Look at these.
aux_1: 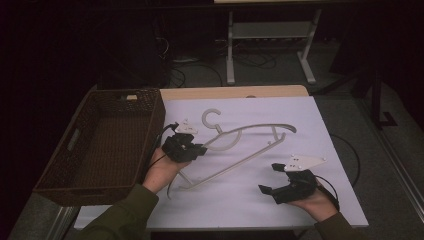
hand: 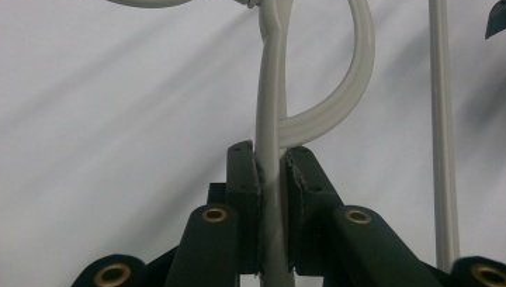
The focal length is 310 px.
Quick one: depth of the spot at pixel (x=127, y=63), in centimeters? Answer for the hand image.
26.0 centimeters
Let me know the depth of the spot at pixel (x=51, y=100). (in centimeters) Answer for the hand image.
23.7 centimeters
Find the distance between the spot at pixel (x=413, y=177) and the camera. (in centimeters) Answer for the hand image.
23.3 centimeters
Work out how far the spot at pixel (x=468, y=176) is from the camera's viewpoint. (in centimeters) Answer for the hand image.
23.8 centimeters
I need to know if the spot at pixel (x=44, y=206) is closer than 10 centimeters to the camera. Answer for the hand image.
no
